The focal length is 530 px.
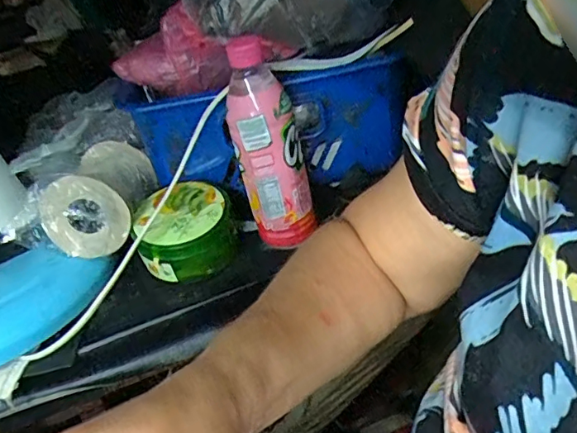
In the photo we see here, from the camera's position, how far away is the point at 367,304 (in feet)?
1.129

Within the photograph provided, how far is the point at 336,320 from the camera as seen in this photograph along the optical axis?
1.026 feet

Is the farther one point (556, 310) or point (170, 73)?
point (170, 73)

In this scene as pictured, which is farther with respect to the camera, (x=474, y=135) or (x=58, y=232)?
(x=58, y=232)

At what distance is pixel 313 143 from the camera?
1.860ft

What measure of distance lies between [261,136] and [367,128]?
0.487 ft

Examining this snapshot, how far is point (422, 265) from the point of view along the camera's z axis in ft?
1.093

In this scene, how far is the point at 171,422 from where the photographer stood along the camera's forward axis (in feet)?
0.625

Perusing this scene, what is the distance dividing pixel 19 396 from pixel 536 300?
1.482 ft

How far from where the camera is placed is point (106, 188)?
1.681 feet

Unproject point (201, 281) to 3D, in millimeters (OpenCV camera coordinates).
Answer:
(-89, 66, 536)

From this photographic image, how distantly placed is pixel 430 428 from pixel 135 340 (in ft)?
1.006

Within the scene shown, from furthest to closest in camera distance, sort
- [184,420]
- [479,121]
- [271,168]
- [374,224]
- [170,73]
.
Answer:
[170,73], [271,168], [374,224], [479,121], [184,420]

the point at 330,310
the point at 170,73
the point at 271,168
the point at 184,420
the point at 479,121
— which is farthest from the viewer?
the point at 170,73

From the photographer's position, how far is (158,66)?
56.2 centimetres

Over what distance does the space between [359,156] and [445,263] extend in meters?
0.282

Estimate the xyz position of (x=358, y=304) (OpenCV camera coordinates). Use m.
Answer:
(0.045, 0.056, 0.338)

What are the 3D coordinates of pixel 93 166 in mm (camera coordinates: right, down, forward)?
(-211, -54, 572)

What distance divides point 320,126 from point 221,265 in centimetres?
17.8

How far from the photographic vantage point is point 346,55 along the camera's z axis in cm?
54.1

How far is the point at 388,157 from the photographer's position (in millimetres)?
591

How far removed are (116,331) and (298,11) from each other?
353 millimetres

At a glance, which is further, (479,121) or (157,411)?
(479,121)
